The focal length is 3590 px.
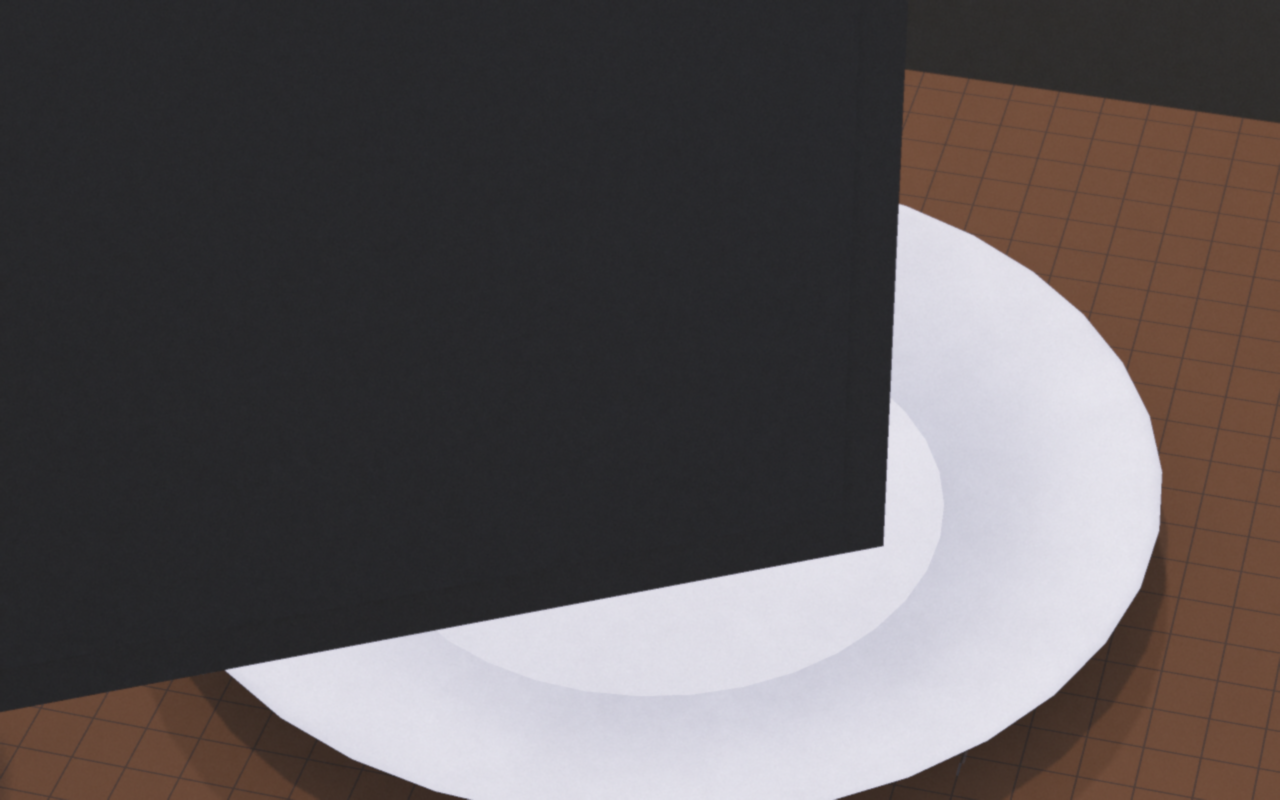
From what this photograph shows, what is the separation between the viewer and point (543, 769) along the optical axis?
33.03 inches

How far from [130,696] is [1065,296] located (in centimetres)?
29.0

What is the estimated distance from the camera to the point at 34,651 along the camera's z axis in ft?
2.17

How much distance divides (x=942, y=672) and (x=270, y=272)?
293 mm

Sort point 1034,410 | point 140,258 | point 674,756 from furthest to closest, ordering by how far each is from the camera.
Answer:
point 1034,410 → point 674,756 → point 140,258

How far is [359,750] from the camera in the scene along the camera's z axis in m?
0.84

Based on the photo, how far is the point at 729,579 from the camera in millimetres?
905

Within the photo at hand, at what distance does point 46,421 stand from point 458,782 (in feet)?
0.75

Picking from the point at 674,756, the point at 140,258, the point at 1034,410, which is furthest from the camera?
the point at 1034,410

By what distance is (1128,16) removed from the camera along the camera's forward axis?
135.2cm

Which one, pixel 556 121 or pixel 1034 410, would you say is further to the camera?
pixel 1034 410

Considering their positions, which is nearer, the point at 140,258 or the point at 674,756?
the point at 140,258

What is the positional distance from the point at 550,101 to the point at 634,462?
8.5 cm

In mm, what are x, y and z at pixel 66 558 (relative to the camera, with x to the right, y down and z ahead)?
(-104, 29, 650)

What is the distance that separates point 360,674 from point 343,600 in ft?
0.64

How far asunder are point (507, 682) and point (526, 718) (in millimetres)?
18

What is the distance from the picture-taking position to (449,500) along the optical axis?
2.185 ft

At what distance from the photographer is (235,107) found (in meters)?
0.60

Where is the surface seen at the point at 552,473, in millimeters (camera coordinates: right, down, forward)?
(-16, 14, 669)

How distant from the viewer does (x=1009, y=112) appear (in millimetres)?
1070

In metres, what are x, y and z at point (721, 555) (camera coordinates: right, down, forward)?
(0.016, 0.030, 0.694)

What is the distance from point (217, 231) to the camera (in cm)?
61.5
